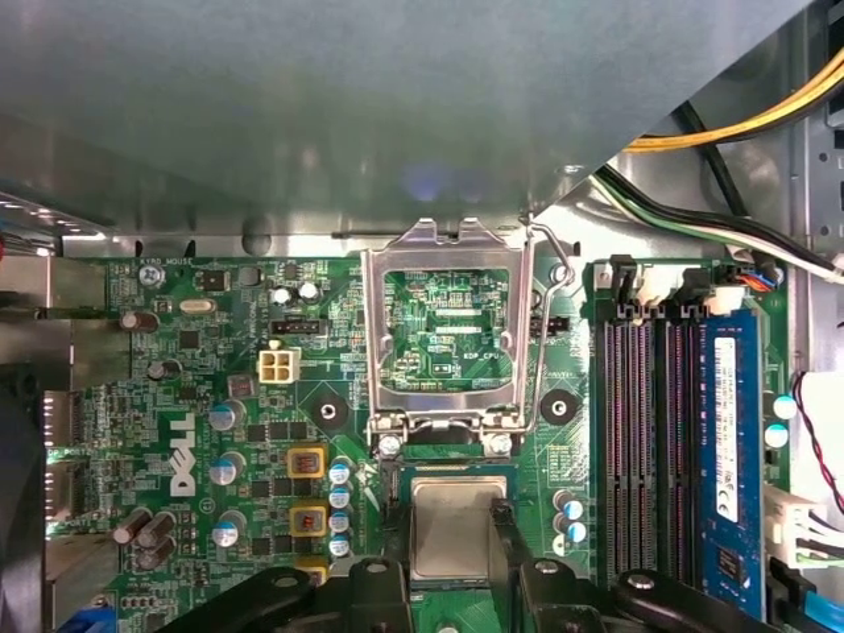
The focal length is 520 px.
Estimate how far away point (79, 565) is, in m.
0.144
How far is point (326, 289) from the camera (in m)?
0.170
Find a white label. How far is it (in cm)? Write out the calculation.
Position in the image: (725, 346)
Endpoints: (724, 338), (727, 518)
Size in the image = sqrt((727 - 724)^2 + (518 - 338)^2) = 180 px
True size ≈ 5.4 cm
Distance = focal length * true size / size in the image = 520 * 5.4 / 180 = 15.6 cm
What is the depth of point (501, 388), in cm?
17.1
